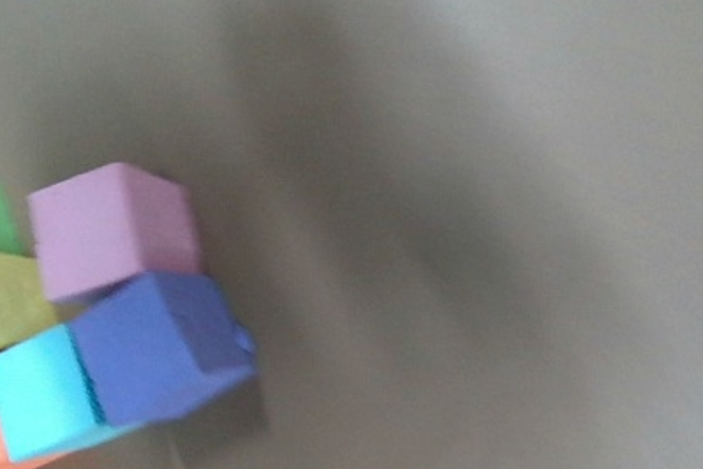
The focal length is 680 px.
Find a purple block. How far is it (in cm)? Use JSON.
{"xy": [108, 224], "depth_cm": 34.8}
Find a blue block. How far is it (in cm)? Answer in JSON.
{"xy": [162, 344], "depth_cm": 33.2}
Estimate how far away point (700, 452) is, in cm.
32.3
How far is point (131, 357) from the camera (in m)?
0.337
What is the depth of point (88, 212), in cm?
35.2
